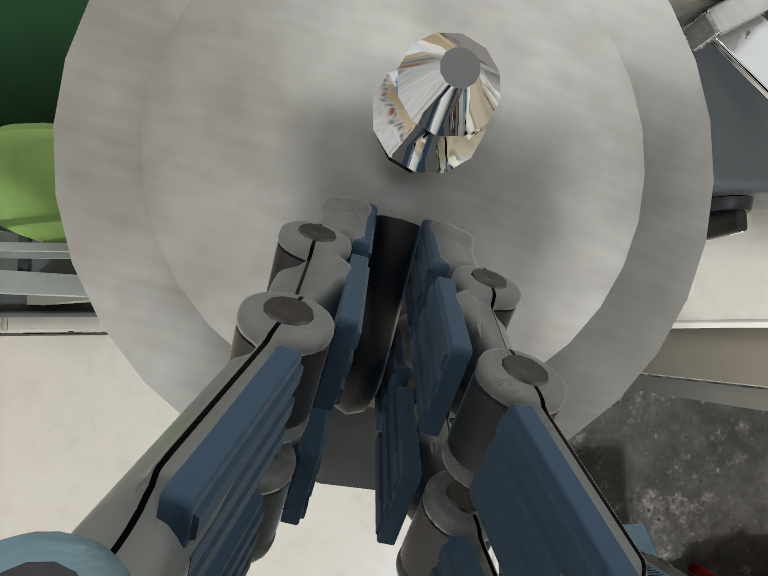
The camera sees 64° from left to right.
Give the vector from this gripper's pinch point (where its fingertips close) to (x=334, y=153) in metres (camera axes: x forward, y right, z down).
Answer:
(0.024, -0.011, -0.047)

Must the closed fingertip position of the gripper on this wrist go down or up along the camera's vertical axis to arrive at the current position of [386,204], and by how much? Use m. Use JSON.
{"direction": "up", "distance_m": 0.033}

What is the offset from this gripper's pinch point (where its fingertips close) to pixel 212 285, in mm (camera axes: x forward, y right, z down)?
(26, -46, -10)

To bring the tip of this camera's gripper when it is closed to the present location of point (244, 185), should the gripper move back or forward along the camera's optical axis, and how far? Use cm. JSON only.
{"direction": "forward", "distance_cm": 2.2}

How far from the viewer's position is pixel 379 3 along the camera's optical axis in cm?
17.7

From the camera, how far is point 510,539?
3.37 inches

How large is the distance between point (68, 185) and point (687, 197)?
186 mm

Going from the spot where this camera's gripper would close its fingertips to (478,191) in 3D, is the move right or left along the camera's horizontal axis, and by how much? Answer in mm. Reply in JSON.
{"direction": "right", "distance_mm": 29}

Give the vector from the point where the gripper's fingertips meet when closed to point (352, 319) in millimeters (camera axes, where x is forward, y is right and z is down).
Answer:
(-49, -3, -4)

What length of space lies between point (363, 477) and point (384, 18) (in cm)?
13.3

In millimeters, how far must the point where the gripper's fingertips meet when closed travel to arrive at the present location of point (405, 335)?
12

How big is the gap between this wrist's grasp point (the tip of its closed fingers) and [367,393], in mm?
17

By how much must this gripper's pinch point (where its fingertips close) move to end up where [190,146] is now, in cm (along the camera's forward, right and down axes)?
(2.5, -5.2, -4.9)

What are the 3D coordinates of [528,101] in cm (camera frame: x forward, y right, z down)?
(18.1, 4.2, -5.5)

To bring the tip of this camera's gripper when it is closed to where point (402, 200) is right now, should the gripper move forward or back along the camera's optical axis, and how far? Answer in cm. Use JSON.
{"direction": "forward", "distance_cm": 2.5}

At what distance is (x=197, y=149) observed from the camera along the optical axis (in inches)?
6.80

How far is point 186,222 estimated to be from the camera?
17.4 centimetres

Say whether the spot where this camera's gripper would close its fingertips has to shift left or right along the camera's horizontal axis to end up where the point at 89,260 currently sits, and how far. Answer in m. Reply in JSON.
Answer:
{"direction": "left", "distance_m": 0.080}

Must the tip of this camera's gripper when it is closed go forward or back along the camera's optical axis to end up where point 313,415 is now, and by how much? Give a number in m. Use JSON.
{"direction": "back", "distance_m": 0.028}

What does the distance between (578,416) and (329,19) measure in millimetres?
138
